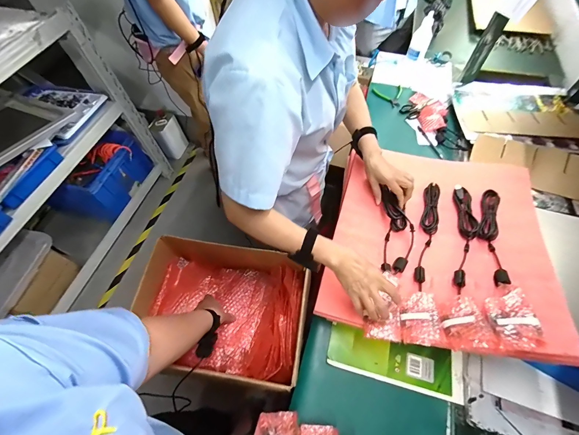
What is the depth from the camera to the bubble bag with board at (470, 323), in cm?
51.2
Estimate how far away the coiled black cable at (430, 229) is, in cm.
66.1
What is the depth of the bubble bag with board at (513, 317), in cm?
48.5
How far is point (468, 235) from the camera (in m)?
0.614
